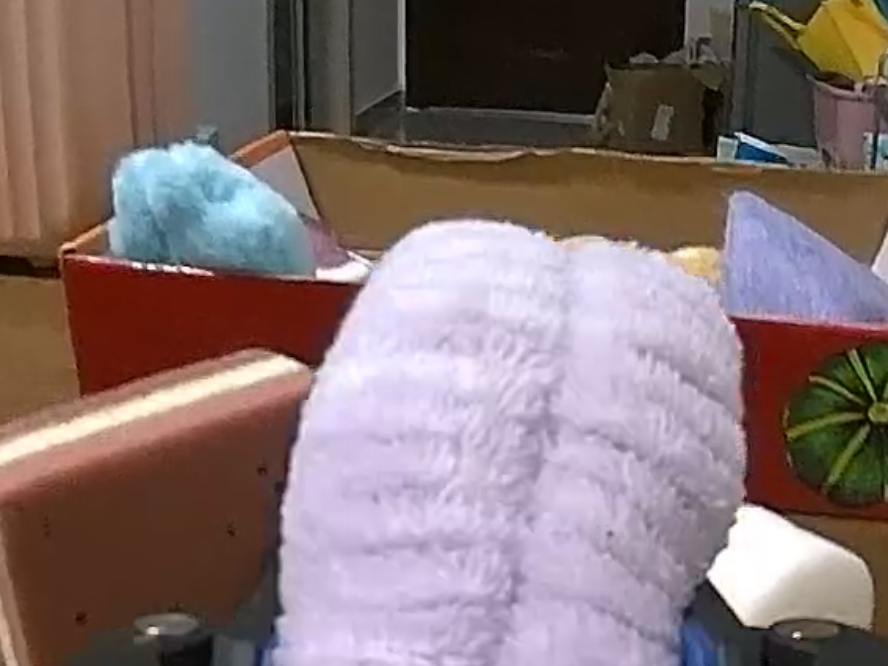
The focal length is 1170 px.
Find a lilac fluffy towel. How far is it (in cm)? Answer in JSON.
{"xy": [514, 483], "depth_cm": 11.5}
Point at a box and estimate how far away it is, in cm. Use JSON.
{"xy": [862, 419], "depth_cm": 35.9}
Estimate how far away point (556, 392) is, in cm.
12.3
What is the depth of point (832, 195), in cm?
55.8
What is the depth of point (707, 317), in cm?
14.1
